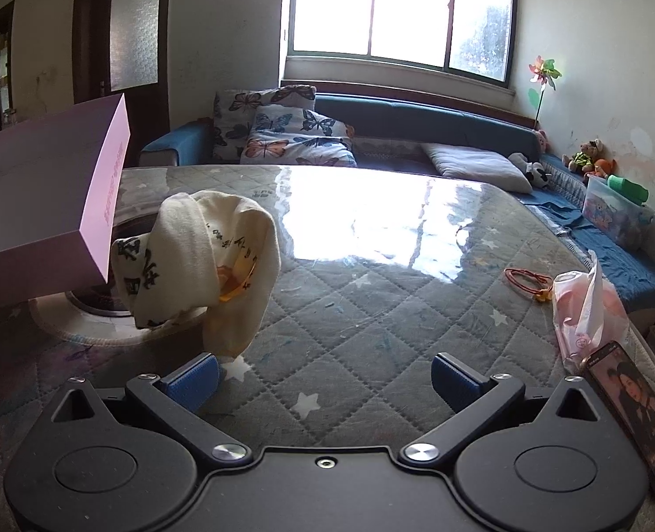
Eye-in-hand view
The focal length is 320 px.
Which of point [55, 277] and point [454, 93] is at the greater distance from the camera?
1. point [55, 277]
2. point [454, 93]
2
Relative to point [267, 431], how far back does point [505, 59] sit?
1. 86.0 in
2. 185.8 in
1
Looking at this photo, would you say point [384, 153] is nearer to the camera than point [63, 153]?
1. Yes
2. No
2
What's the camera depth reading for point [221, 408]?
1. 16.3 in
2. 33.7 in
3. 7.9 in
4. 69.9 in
3
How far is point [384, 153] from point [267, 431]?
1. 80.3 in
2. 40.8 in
1
